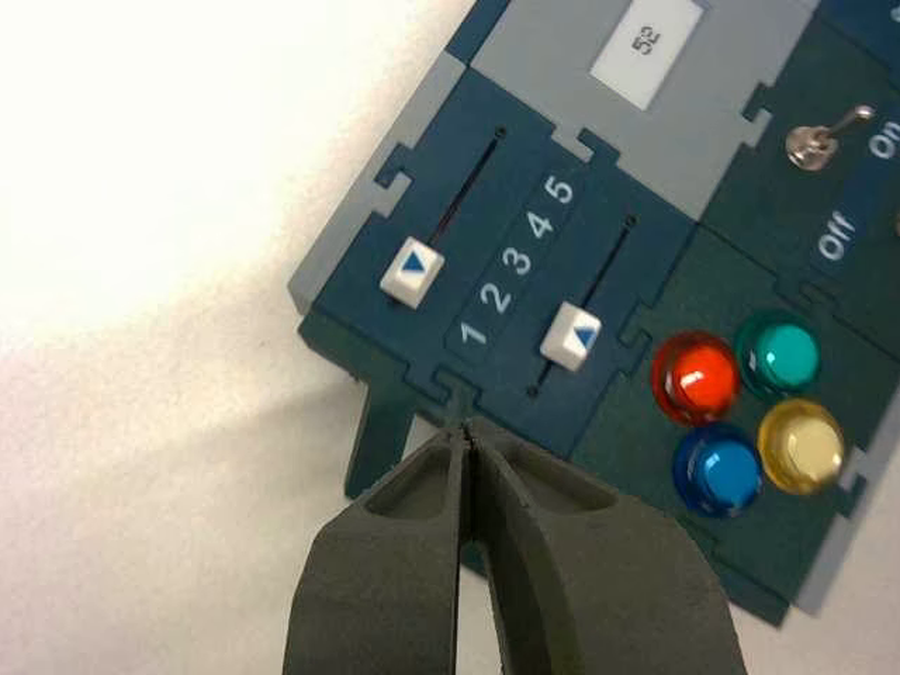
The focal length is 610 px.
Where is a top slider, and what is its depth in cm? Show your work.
Location: (411, 272)
Edges: (396, 298), (427, 246)
Size in pixels = √((427 - 396)² + (298 - 246)²) = 61 px
Real size ≈ 1.9 cm
Distance from the camera = focal length × real size / size in pixels = 610 × 1.9 / 61 = 19.0 cm
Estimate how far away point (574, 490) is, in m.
0.10
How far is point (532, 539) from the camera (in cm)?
8.4
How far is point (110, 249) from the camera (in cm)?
27.3
